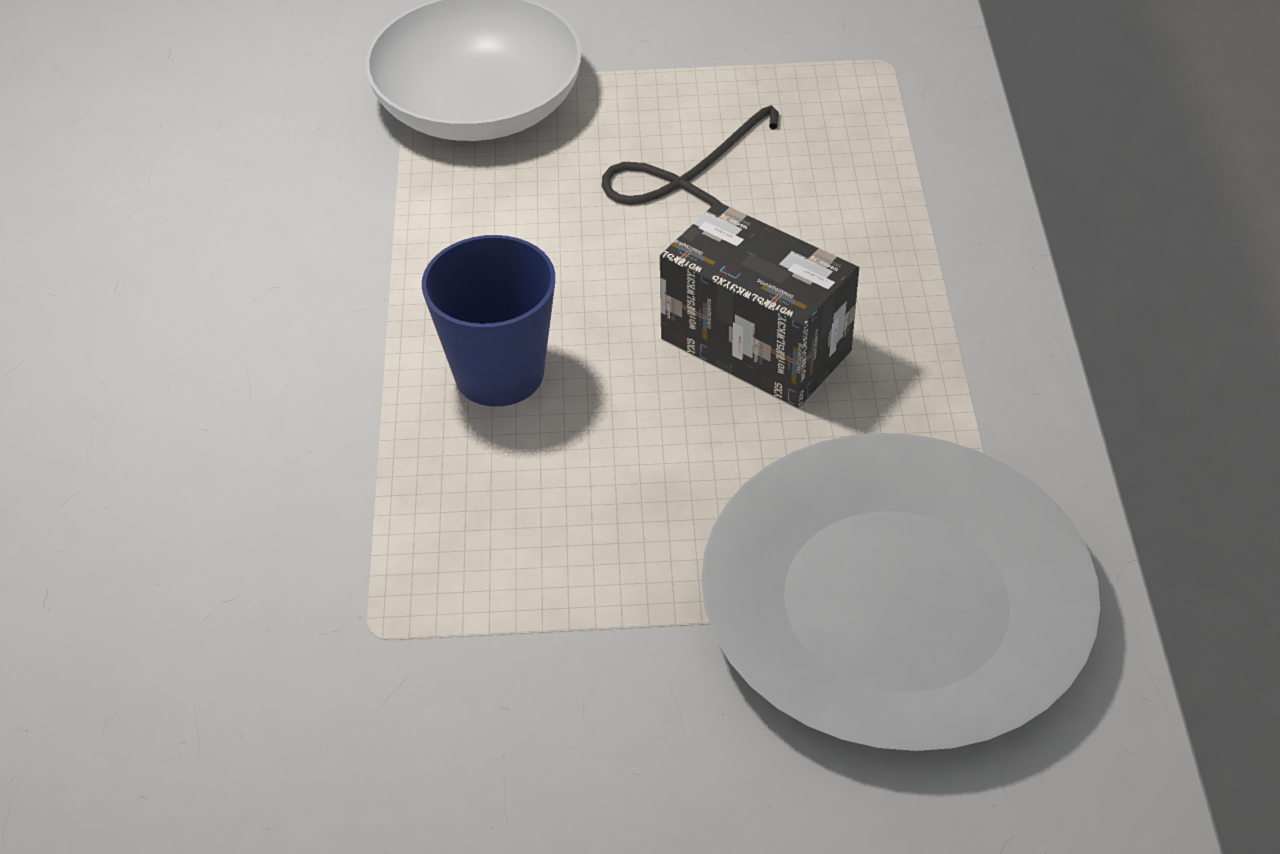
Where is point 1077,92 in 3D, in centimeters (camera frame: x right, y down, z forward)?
(59.2, -45.3, 242.2)

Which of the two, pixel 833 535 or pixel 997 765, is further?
pixel 833 535

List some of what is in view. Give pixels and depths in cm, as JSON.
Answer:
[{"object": "bowl", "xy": [474, 66], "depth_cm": 145.7}, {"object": "plate", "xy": [900, 591], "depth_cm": 109.3}]

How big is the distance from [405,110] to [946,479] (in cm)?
50.9

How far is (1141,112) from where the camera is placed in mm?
2391

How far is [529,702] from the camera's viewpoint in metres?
1.051

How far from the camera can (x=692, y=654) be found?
3.514 ft

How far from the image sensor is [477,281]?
121.1 centimetres

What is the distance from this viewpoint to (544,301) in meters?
1.149

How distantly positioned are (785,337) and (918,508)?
140mm

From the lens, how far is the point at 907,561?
3.638 feet

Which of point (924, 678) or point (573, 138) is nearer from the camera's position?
point (924, 678)

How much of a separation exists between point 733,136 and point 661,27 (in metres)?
0.164

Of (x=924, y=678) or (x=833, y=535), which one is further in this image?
(x=833, y=535)

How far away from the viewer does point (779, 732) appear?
3.390ft

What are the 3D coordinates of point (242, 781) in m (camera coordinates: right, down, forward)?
(-0.226, 0.202, 1.019)

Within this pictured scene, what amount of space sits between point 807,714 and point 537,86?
0.630 metres

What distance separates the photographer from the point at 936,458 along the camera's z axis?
3.761 ft
